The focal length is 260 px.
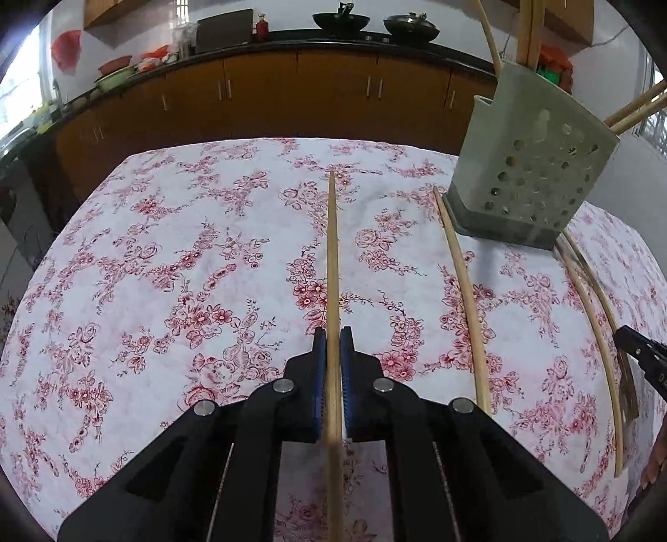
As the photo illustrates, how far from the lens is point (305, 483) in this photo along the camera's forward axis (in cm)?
8.4

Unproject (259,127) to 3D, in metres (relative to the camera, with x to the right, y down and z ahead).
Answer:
(-0.388, -0.766, 1.182)

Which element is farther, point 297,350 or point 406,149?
point 406,149

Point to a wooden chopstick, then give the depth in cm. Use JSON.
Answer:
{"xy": [332, 249], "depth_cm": 16.6}

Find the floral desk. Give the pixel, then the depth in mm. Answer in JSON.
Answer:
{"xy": [166, 249], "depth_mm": 164}

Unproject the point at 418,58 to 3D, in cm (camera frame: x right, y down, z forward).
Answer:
(40.9, -101.4, 86.4)

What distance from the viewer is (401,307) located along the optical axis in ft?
0.479

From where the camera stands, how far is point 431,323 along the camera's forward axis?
0.139 metres

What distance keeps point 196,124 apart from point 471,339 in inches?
61.84

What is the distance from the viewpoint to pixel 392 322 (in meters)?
0.139

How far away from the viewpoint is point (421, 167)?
25.8 cm

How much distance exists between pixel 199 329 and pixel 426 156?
29.9cm

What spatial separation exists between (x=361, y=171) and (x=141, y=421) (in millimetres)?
267

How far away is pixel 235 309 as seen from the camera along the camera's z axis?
0.138 meters

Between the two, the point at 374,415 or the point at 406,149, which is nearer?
the point at 374,415

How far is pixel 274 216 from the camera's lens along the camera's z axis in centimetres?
19.1

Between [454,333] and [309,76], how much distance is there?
50.96 inches

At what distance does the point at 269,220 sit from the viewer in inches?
7.37

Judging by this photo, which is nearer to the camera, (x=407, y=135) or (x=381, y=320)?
(x=381, y=320)
